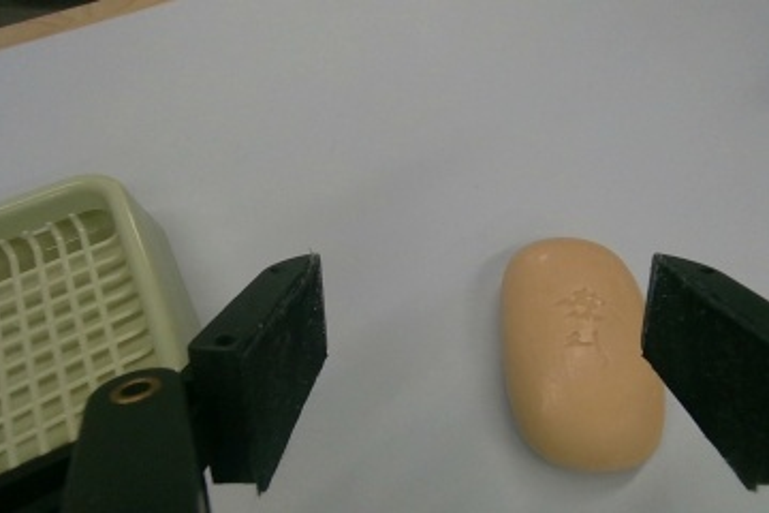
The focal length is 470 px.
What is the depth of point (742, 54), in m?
0.300
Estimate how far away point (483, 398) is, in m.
0.178
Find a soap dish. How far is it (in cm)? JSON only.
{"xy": [56, 321], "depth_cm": 17.5}
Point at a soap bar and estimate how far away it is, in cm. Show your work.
Location: (579, 353)
Edges: (559, 237), (598, 471)
Size in pixels = √((598 − 559)² + (471 − 237)²) = 237 px
Physical size ≈ 8.8 cm
Depth = focal length × physical size / size in pixels = 470 × 8.8 / 237 = 17.5 cm
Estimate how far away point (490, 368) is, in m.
0.185
